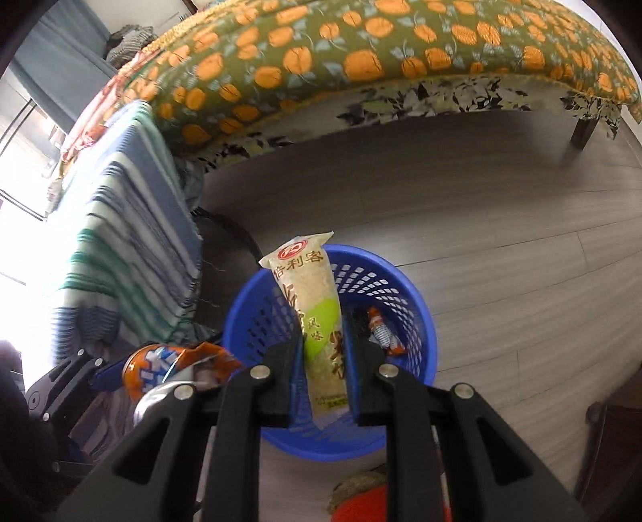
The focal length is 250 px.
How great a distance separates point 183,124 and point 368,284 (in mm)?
410

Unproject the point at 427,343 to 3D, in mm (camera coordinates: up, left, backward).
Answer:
(-78, -107, -224)

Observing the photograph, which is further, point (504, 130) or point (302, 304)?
point (504, 130)

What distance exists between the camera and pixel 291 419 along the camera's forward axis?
63mm

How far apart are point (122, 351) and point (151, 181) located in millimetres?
202

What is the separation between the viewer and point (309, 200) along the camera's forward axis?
0.627 m

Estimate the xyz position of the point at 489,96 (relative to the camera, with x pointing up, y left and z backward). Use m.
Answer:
(0.358, -0.356, -0.335)

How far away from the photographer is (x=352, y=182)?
1.993 ft

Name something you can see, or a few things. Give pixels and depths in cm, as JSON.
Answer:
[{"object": "small orange wrapper", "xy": [382, 333], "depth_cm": 41.6}, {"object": "basket", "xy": [405, 281], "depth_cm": 24.7}]

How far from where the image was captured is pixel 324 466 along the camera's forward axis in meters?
0.430

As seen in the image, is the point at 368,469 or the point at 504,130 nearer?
the point at 368,469

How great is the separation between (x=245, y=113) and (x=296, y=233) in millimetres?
333

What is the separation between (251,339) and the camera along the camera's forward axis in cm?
32.8

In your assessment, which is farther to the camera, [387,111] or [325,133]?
[325,133]

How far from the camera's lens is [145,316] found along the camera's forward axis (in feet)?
0.742

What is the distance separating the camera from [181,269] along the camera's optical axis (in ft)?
0.928

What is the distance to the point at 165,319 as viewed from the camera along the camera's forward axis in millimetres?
259

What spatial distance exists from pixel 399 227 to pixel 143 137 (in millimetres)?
511
